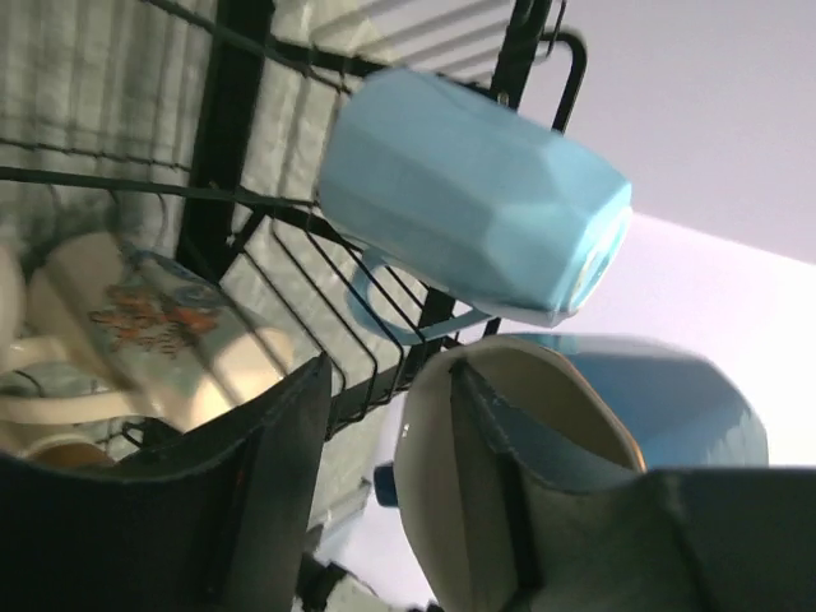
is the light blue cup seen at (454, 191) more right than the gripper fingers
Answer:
Yep
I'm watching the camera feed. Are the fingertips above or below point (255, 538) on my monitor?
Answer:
In the camera image, the fingertips are above point (255, 538).
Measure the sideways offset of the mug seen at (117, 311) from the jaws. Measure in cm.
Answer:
From here, 15.5 centimeters to the left.
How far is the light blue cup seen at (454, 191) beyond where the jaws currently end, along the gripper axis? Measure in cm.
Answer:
7.0 centimeters more.
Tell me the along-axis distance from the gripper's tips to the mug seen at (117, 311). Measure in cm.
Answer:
9.0 centimeters in the pointing direction.
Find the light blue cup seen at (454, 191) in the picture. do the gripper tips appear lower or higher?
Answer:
In the picture, the gripper tips appear lower than the light blue cup seen at (454, 191).
